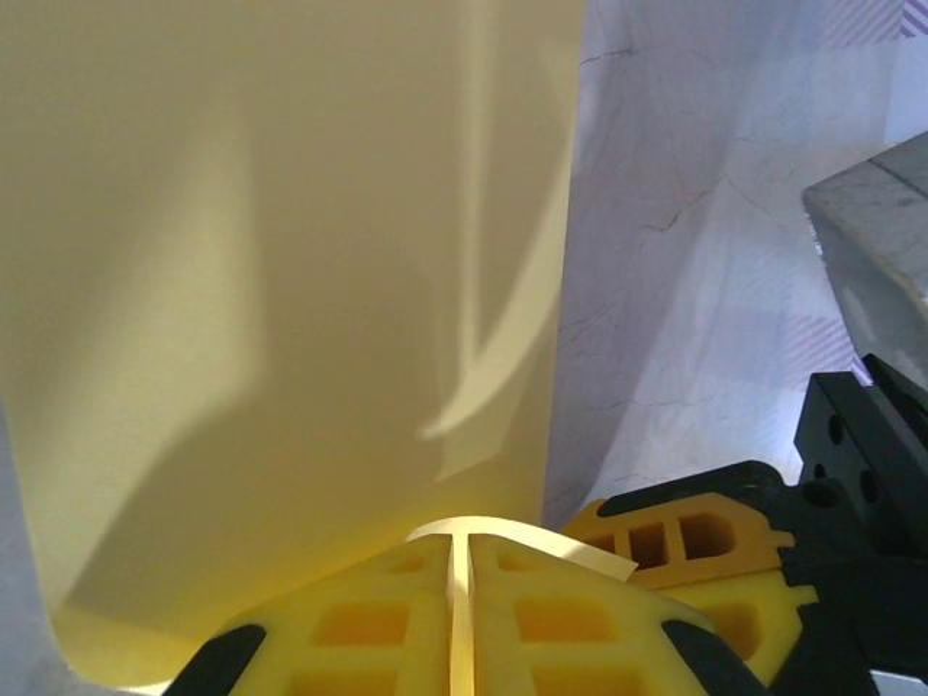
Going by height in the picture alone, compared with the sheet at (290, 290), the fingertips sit lower.
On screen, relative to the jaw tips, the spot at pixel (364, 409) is higher.
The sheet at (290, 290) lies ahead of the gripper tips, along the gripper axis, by 0.7 centimeters.
